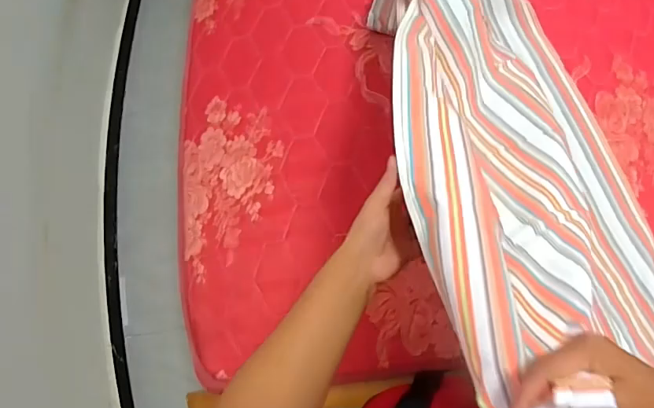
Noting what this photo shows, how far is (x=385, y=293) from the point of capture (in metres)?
0.937

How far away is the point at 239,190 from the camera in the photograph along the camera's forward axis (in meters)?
1.049

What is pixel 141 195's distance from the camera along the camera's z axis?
170.9 cm

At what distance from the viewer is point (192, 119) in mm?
1115

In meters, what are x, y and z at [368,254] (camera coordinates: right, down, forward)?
(0.043, 0.052, 0.496)

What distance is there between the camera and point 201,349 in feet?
3.175

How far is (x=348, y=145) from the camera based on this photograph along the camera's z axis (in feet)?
3.388

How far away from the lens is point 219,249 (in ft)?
3.356

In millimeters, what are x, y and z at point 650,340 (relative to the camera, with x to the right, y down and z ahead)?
(616, 260, 753)

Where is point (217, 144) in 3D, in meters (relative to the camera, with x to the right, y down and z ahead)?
(-0.256, -0.138, 1.091)

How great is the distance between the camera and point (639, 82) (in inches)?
38.06

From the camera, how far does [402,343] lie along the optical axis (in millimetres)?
902
